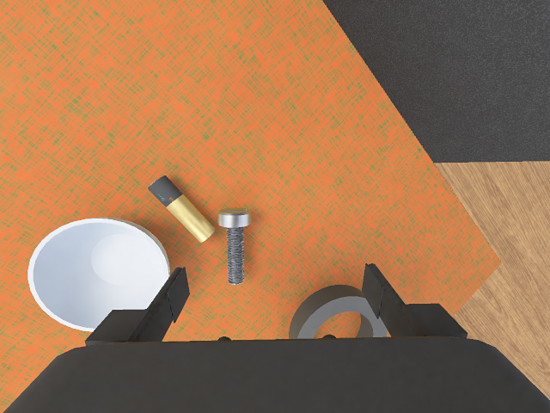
Find the real distance, not the image one, between the bowl near <96, 270> and the bolt near <235, 240>.
A. 58 millimetres B. 126 millimetres
B. 126 millimetres
Are the camera and the battery near <181, 208> separated by more than 90 millimetres?
A. No B. Yes
B. Yes
hey which is further back, the bowl near <96, 270> or the spot at pixel <326, 269>
A. the spot at pixel <326, 269> B. the bowl near <96, 270>
A. the spot at pixel <326, 269>
Checking: how far is the spot at pixel <200, 234> from my camera right now?
A. 385 millimetres B. 273 millimetres C. 542 millimetres D. 194 millimetres
D. 194 millimetres
Check which of the spot at pixel <180, 226> and the spot at pixel <400, 268> is farther from the camera.
A. the spot at pixel <180, 226> B. the spot at pixel <400, 268>
B. the spot at pixel <400, 268>
Report the depth value at the spot at pixel <272, 9>.
A. 406 millimetres B. 190 millimetres C. 42 millimetres D. 89 millimetres
B. 190 millimetres
I'm wondering how far the spot at pixel <119, 68> is from the battery near <181, 208>.
A. 13 millimetres B. 122 millimetres C. 57 millimetres D. 27 millimetres
B. 122 millimetres
